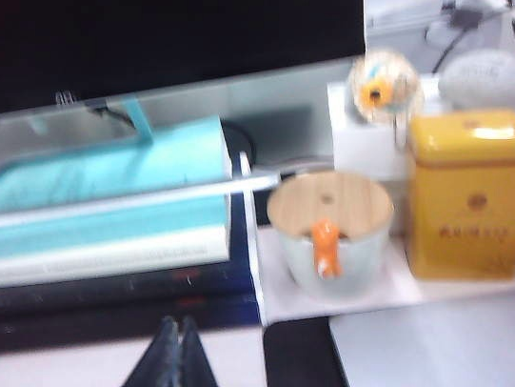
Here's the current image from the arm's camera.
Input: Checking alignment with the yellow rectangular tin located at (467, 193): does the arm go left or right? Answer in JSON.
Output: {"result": "right"}
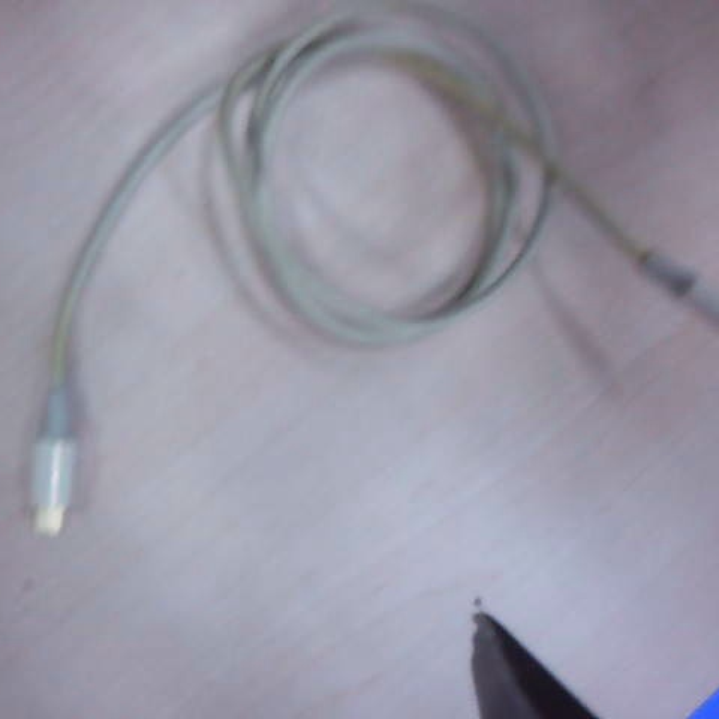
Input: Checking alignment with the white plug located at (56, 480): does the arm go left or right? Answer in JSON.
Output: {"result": "left"}
